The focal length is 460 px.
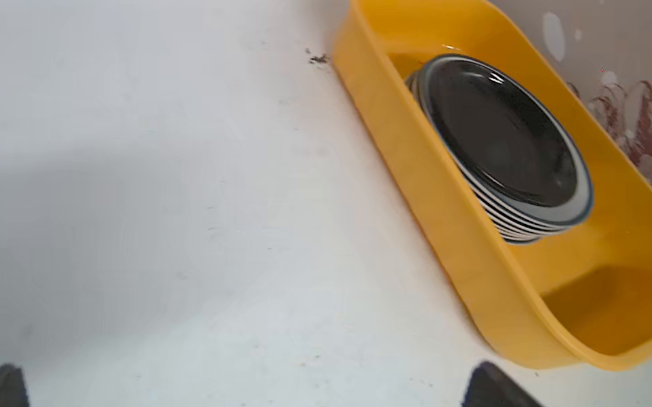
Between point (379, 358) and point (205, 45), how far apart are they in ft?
0.915

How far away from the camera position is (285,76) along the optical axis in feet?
1.421

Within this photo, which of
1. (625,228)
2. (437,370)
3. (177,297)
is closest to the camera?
(177,297)

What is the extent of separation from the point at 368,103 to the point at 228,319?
0.747ft

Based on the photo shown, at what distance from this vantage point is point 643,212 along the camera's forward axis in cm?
49.9

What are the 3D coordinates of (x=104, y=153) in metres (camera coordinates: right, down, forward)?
(-0.156, -0.032, 0.300)

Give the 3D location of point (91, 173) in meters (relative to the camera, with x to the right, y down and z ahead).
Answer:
(-0.159, -0.018, 0.288)

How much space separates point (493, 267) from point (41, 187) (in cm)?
31.0

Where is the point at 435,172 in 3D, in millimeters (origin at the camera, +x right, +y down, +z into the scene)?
(82, -26, 379)

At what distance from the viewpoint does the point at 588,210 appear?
0.442 m

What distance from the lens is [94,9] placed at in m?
0.352

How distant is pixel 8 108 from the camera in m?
0.276

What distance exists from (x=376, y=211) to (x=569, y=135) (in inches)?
10.22

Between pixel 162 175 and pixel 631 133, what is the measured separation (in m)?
0.602

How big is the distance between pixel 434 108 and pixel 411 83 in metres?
0.044

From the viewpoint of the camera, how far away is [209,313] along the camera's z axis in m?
0.291

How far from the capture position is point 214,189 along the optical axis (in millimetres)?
334

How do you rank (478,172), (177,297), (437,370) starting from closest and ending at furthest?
1. (177,297)
2. (437,370)
3. (478,172)

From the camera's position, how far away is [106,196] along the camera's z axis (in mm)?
287

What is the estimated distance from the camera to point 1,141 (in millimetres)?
264

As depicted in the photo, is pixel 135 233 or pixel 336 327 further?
pixel 336 327

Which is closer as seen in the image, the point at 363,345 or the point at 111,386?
the point at 111,386

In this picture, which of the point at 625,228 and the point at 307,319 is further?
the point at 625,228
